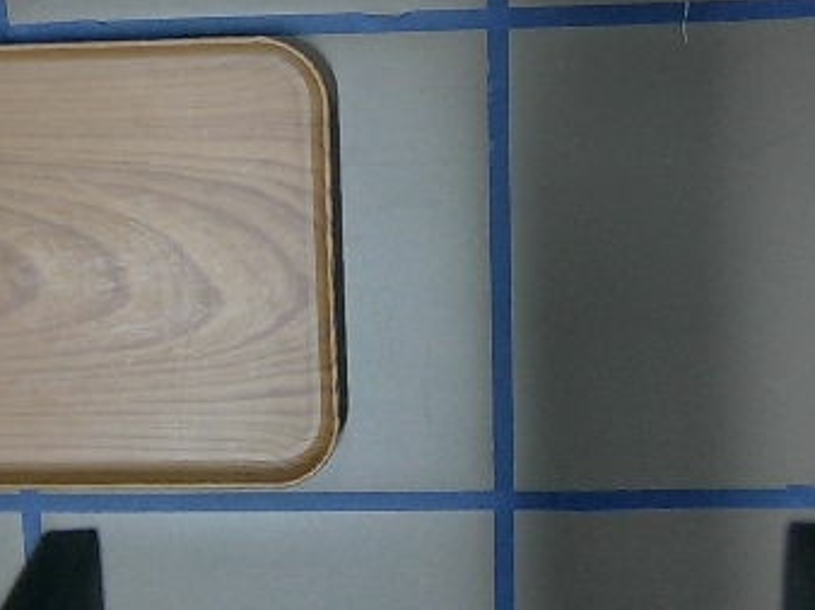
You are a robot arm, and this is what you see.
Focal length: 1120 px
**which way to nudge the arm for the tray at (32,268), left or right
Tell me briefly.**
Left, as far as I can tell.

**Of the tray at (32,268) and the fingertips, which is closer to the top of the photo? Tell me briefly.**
The tray at (32,268) is closer to the top edge than the fingertips.

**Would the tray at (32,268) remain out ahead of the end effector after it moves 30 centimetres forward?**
Yes

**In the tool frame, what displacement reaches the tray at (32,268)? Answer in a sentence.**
Go 17.0 centimetres left, 4.3 centimetres down and 39.3 centimetres forward.

